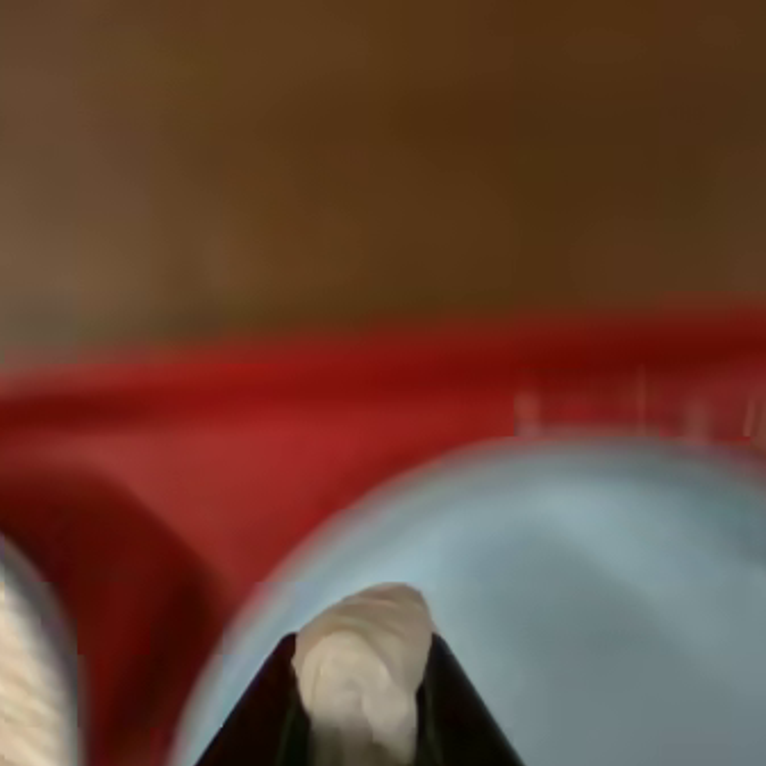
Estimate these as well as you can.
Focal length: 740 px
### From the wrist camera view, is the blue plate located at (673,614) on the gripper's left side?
Nope

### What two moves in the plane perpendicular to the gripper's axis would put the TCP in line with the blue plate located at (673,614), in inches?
2.9 in to the right / 2.0 in down

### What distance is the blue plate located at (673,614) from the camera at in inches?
Approx. 7.1 in

